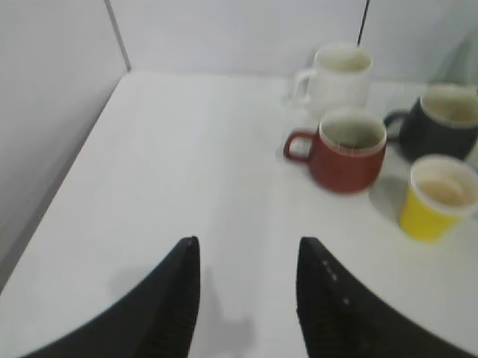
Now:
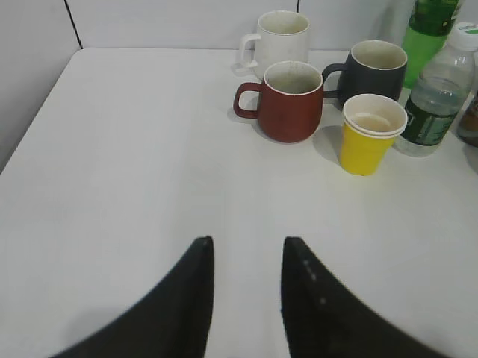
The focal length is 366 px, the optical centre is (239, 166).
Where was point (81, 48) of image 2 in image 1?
[128, 71]
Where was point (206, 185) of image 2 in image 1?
[250, 241]
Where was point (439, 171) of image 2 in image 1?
out of view
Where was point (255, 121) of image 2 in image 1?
[306, 166]
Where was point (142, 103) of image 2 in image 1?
[188, 137]
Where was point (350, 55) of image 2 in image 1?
[419, 103]
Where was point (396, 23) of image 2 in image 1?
[471, 58]
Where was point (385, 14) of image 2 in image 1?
[458, 48]
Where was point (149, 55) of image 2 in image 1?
[197, 81]
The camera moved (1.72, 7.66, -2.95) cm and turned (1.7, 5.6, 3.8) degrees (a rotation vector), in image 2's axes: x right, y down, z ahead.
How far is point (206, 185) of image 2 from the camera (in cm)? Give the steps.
Same point in image 1: (250, 241)
Lens distortion: small
With the camera's turn undone = (250, 241) rotated by (-1.7, -5.6, -3.8) degrees = (220, 253)
Parallax in y = 253 - 185 = 68 px
Pixels from centre = 253 - 166 = 87 px
Depth = (focal length * move down - pixels from centre * move ahead) / parallax = (366 * 7.66 - 87 * (-2.95)) / 68 = (2803.56 - (-256.65)) / 68 = 3060.21 / 68 = 45.0 cm
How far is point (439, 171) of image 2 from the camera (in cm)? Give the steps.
Same point in image 1: out of view, so can't triangulate
Depth ~ 47.1 cm
